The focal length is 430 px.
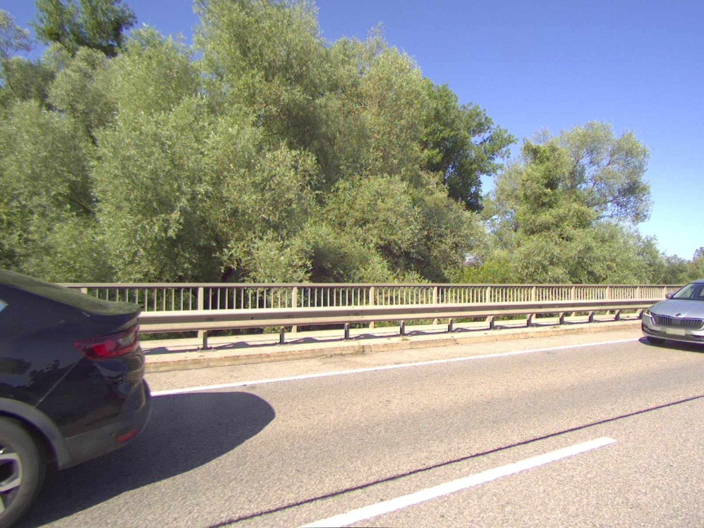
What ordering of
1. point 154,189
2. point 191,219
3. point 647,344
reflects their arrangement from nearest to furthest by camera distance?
point 647,344, point 154,189, point 191,219

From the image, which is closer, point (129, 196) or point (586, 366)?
point (586, 366)

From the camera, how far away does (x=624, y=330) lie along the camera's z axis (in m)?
11.7

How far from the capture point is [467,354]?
26.0 feet

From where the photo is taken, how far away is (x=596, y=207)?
110 feet

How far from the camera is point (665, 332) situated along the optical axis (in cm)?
914

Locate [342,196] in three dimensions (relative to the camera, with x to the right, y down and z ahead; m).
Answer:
(-0.39, -2.70, 17.99)

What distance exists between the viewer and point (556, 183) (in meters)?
30.8

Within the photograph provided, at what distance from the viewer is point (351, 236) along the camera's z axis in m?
16.9

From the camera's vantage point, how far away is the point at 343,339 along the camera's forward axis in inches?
325

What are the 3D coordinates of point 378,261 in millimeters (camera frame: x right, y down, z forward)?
(968, -86, 15897)

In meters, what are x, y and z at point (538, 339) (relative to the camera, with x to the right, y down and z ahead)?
(4.23, 1.66, 9.80)

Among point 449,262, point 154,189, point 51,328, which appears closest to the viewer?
point 51,328

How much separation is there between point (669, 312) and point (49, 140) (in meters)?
17.2

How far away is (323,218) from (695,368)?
14.9 m

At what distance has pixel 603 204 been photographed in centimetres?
3497

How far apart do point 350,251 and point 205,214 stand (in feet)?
16.7

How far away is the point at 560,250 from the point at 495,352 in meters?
19.3

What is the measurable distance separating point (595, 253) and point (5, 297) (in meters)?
29.5

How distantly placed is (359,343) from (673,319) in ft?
21.8

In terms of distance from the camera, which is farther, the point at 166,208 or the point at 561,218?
the point at 561,218

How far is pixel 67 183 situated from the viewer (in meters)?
13.6

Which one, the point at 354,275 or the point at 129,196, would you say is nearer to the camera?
the point at 129,196
